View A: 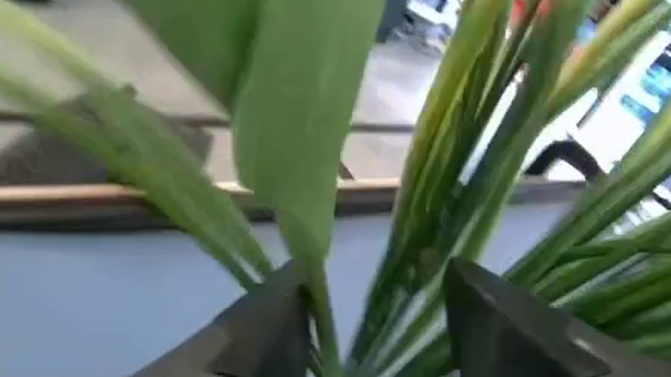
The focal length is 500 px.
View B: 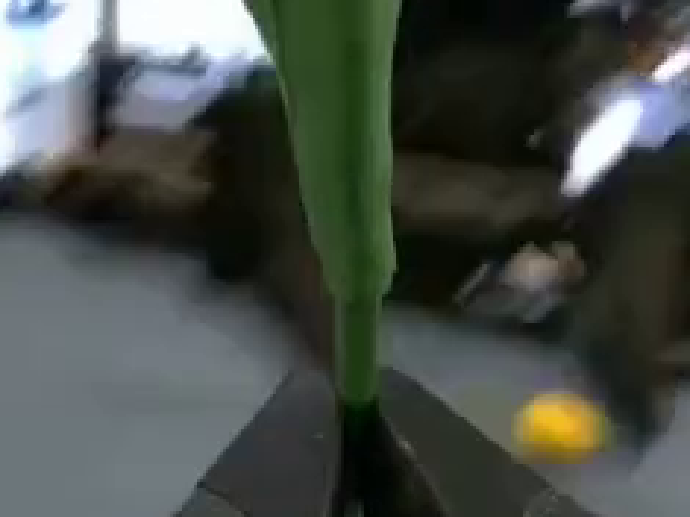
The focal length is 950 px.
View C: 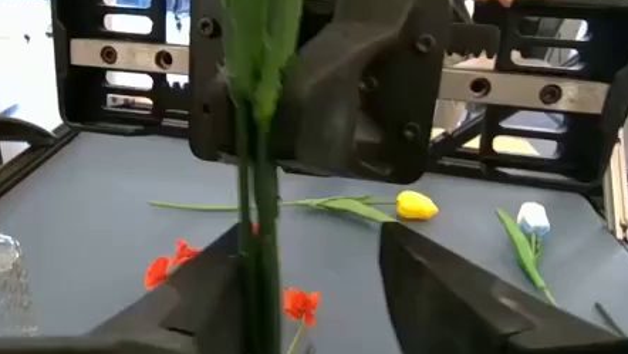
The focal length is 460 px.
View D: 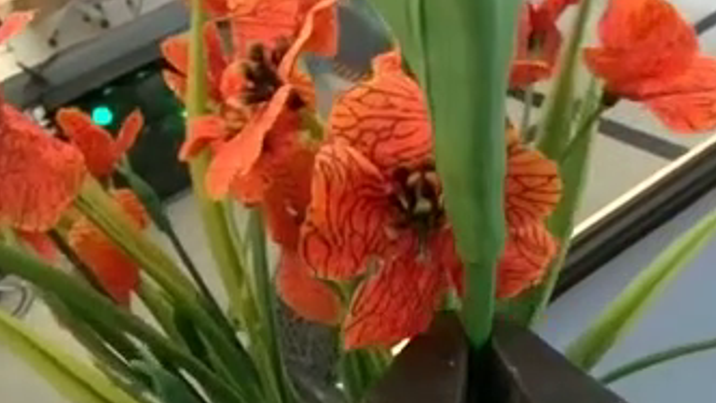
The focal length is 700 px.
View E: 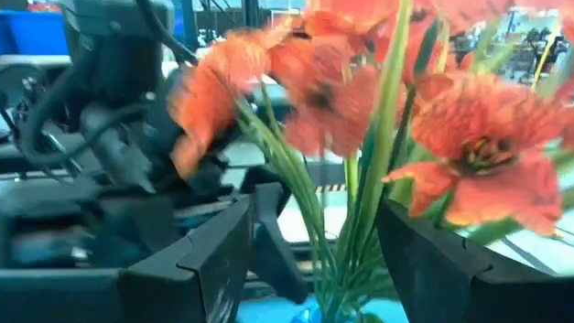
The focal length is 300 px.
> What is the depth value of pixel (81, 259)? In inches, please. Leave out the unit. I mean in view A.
11
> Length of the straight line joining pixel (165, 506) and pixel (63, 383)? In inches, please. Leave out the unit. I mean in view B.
5
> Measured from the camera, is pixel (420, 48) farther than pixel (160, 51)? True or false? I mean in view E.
false
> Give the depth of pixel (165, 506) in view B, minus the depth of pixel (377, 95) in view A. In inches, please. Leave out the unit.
-98
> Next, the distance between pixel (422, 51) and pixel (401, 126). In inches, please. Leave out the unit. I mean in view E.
1
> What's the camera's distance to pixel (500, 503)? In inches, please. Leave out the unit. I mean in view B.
3
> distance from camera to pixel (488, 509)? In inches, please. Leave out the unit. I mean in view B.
3
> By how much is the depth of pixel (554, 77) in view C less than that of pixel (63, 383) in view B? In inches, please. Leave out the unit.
18
